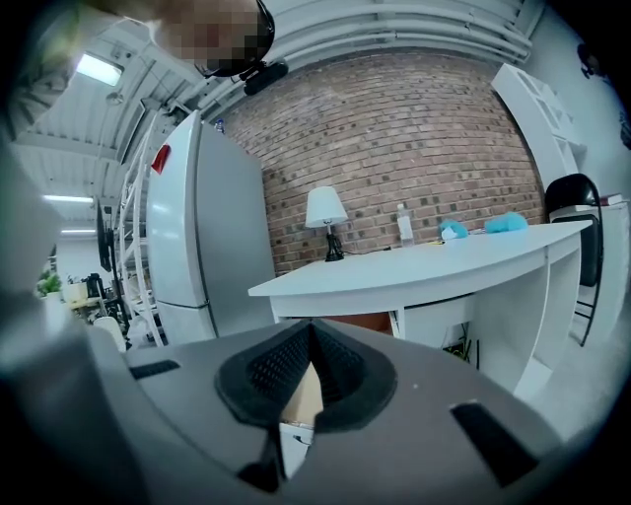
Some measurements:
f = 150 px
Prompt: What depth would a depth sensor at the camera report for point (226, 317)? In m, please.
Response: 0.511

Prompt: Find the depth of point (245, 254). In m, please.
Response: 0.694

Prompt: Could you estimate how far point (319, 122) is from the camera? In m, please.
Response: 0.840

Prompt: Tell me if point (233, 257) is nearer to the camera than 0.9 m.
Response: yep

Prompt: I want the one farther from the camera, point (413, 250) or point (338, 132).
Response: point (338, 132)

